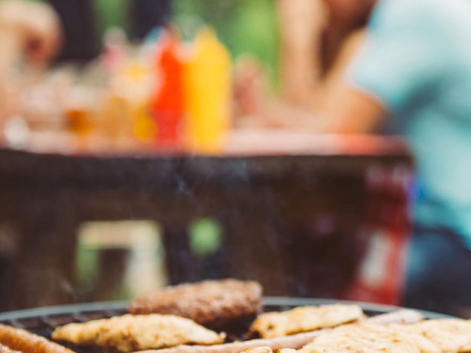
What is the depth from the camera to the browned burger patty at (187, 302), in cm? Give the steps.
Opposite edges: (128, 310), (262, 300)
Actual size across the line of sight ~ 12.8 cm
Size in pixels = sqrt((262 - 128)**2 + (310 - 300)**2) = 134 px
Focal length ~ 1550 px
Depth = focal length * actual size / size in pixels = 1550 * 12.8 / 134 = 148.1 cm
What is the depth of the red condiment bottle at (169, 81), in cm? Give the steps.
Opposite edges: (168, 28), (167, 147)
Actual size across the line of sight ~ 15.9 cm
Size in pixels = sqrt((168 - 167)**2 + (147 - 28)**2) = 119 px
Depth = focal length * actual size / size in pixels = 1550 * 15.9 / 119 = 207.1 cm
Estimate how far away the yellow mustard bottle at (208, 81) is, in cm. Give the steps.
Opposite edges: (209, 27), (208, 150)
Actual size across the line of sight ~ 16.7 cm
Size in pixels = sqrt((209 - 208)**2 + (150 - 27)**2) = 123 px
Depth = focal length * actual size / size in pixels = 1550 * 16.7 / 123 = 210.4 cm
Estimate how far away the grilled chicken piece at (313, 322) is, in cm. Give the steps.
Opposite edges: (248, 330), (362, 310)
Actual size across the line of sight ~ 11.0 cm
Size in pixels = sqrt((362 - 248)**2 + (330 - 310)**2) = 116 px
Depth = focal length * actual size / size in pixels = 1550 * 11.0 / 116 = 147.0 cm
